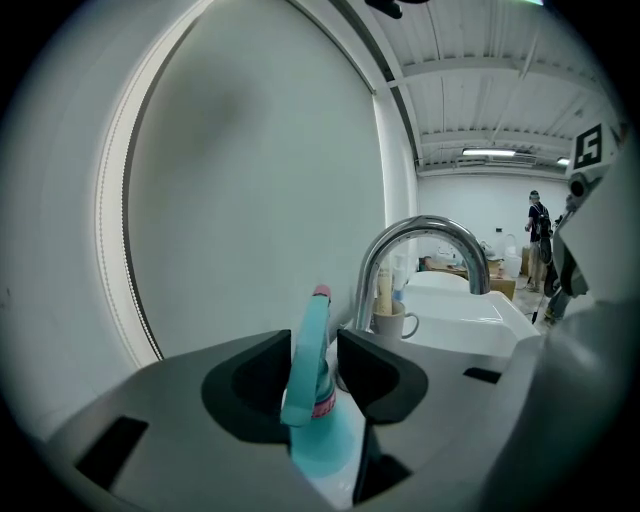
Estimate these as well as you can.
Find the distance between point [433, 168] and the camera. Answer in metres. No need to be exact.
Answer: Roughly 2.94m.
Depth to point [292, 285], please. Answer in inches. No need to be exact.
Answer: Roughly 15in.
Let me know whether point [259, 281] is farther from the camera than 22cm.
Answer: Yes.
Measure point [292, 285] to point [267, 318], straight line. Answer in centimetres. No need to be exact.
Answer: Just about 11cm.
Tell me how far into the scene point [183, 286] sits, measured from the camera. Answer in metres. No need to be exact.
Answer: That's 0.20m.
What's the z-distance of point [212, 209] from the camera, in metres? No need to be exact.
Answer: The camera is 0.23m from point [212, 209].
